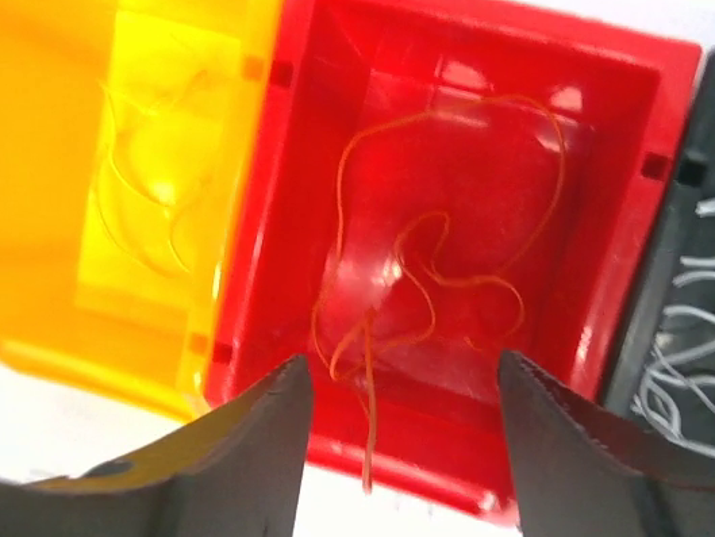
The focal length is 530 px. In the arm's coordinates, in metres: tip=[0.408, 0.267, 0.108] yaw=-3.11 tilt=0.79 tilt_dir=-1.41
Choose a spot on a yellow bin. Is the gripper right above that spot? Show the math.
Yellow bin: pixel (120, 77)
Where the gripper would land: (433, 320)
Offset right in the image: about -0.144 m
Offset up in the image: about 0.111 m
Image right, in the arm's axes = (cos(yaw), sin(yaw)) = (cos(-3.11), sin(-3.11)) = (-1.000, -0.032)
Image up, in the arm's axes = (-sin(yaw), cos(yaw)) = (0.032, -1.000)
Move = offset right * image right + offset up * image up = -0.144 * (-1.000, -0.032) + 0.111 * (0.032, -1.000) = (0.148, -0.106) m
Goal = tip + move = (0.408, 0.267) + (0.148, -0.106) = (0.556, 0.161) m
Length of the move = sqrt(0.148^2 + (-0.106)^2) = 0.182 m
Lined up (within 0.02 m)? 0.182 >= 0.02, so no
